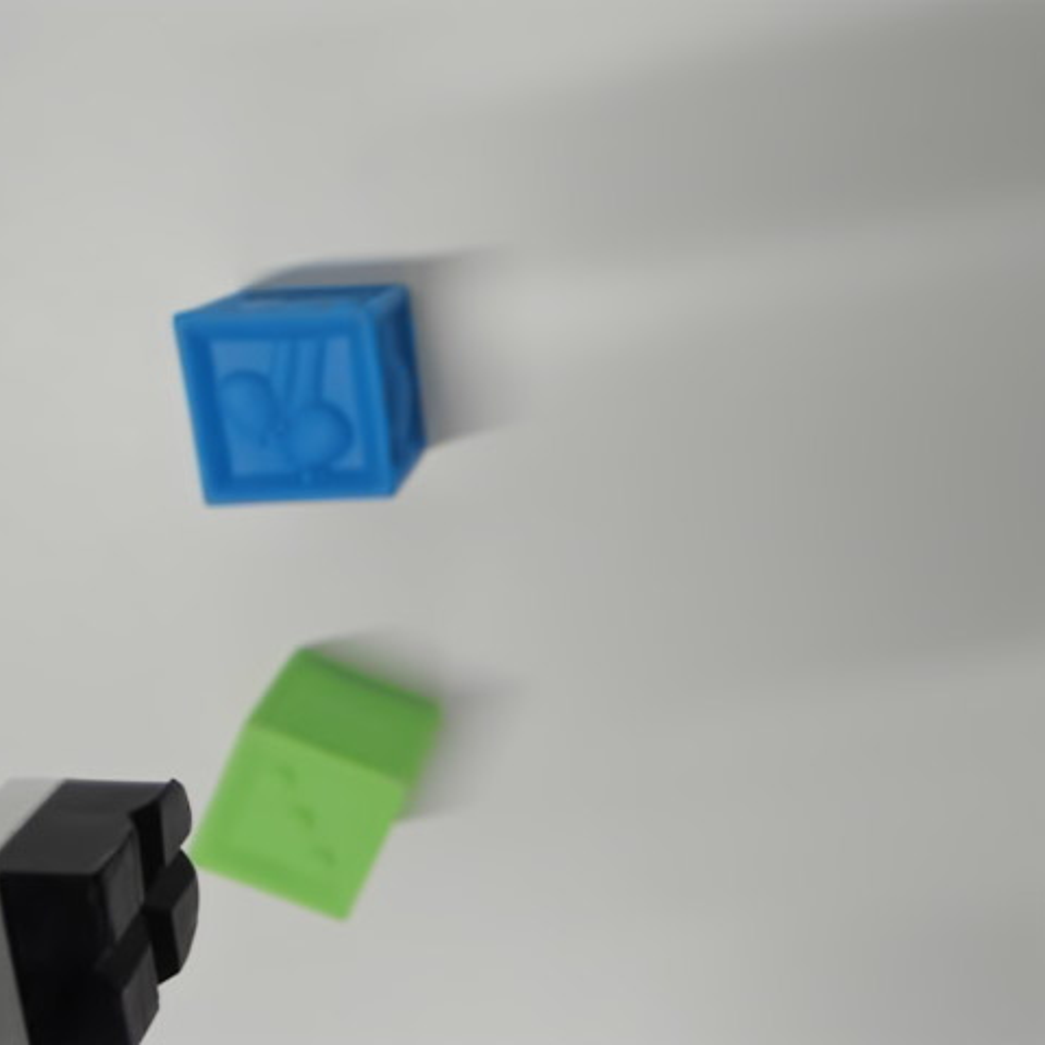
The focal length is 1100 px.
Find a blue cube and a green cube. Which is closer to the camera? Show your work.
Blue cube: pixel (299, 371), depth ≈ 30.5 cm
Green cube: pixel (323, 771), depth ≈ 34.0 cm
Comparison: 30.5 < 34.0
Closer: blue cube
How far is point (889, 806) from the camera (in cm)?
40.7
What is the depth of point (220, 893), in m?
0.41
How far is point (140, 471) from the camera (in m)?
0.36
